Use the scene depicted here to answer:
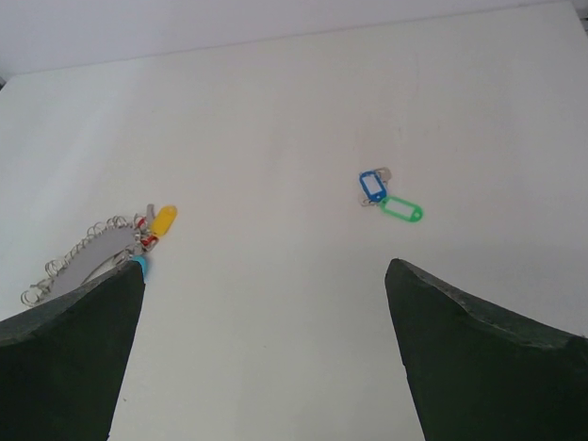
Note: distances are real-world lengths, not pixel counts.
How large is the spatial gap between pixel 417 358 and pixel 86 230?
0.540m

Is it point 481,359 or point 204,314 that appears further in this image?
point 204,314

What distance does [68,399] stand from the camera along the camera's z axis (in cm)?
8.9

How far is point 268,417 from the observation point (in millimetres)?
368

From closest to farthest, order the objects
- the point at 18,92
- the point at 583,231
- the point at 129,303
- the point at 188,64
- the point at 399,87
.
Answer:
the point at 129,303 < the point at 583,231 < the point at 399,87 < the point at 188,64 < the point at 18,92

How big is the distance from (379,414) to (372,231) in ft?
0.620

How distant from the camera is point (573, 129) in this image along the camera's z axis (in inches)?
19.06

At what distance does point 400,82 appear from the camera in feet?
1.952

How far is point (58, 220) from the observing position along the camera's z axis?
572 mm

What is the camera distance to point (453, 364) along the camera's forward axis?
9.9cm

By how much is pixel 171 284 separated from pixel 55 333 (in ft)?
1.319

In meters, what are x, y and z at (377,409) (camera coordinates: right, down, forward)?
(0.072, 0.164, 0.355)

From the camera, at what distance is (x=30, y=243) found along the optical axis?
1.823 ft

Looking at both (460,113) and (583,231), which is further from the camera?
(460,113)

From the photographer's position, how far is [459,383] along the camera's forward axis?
0.096 metres

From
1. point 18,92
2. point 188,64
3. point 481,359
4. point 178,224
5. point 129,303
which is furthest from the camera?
point 18,92

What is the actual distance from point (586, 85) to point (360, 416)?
48.2 cm

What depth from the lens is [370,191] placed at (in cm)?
48.6

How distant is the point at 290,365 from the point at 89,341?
0.314 metres

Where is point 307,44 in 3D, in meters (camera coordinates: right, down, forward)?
(0.022, -0.303, 0.699)

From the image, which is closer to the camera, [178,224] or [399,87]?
[178,224]

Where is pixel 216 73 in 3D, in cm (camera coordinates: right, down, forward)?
(-13.8, -25.8, 70.5)

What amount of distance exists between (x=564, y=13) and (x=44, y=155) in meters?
0.847
